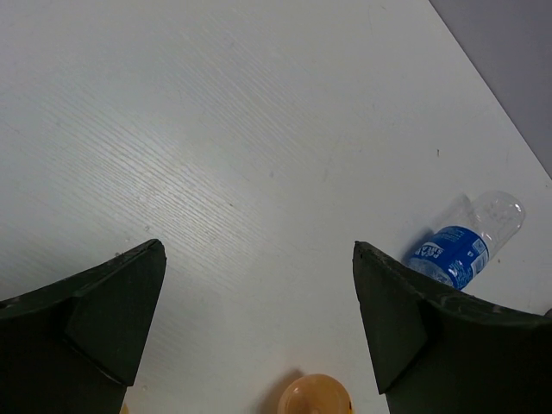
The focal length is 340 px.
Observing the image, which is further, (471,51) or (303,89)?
(471,51)

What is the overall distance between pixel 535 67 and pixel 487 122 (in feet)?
0.282

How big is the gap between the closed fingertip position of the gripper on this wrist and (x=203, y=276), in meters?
0.153

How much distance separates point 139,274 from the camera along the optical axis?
12.1 centimetres

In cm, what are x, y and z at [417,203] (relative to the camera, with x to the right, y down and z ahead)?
(18.5, -0.9, 42.4)

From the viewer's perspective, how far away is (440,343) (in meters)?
0.071

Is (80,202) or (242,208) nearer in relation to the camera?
(80,202)

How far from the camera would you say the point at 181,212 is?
28.2cm

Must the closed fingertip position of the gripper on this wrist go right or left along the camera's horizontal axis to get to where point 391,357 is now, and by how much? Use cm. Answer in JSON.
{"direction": "right", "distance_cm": 4.2}

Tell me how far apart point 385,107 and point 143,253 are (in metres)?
0.363

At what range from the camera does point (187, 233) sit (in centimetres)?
28.4

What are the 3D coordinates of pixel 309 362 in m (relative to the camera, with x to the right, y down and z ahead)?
(0.039, 0.151, 0.334)

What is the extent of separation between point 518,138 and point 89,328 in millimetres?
672

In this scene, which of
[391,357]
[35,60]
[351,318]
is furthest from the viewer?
[351,318]

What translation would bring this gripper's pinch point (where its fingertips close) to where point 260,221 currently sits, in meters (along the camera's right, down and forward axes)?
(-0.004, -0.006, 0.167)

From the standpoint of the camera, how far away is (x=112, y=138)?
26.1 centimetres

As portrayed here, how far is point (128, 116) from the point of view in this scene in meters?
0.267

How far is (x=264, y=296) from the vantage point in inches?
12.38

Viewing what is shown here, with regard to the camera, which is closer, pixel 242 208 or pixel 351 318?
pixel 242 208

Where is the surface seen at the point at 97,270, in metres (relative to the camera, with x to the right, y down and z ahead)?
(-0.054, 0.019, 0.105)

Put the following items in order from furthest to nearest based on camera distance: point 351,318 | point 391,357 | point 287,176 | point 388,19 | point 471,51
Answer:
point 471,51, point 388,19, point 351,318, point 287,176, point 391,357

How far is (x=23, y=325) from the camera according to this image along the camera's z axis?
6.6 cm

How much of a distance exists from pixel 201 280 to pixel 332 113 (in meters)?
0.222

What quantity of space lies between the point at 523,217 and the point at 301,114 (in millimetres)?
444

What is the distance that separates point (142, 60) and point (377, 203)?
28.0 centimetres

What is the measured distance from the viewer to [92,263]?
0.816 feet

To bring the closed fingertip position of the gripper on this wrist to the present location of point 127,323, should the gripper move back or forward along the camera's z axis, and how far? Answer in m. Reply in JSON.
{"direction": "back", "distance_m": 0.038}
